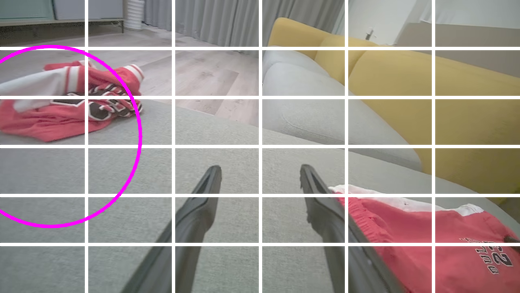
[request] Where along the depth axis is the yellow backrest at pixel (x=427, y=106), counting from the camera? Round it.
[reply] roughly 78cm
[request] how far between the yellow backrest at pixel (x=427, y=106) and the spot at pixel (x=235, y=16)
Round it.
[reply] roughly 335cm
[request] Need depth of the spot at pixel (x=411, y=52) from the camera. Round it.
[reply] roughly 105cm
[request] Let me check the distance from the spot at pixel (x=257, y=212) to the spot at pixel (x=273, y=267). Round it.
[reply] roughly 6cm
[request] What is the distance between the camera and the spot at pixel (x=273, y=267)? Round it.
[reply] roughly 19cm
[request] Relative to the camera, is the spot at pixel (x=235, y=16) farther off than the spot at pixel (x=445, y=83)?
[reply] yes
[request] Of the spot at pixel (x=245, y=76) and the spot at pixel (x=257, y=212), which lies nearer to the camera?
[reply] the spot at pixel (x=257, y=212)
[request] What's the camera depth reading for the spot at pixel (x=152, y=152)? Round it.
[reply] roughly 27cm
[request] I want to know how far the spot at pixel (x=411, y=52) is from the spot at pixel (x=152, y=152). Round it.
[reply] roughly 136cm
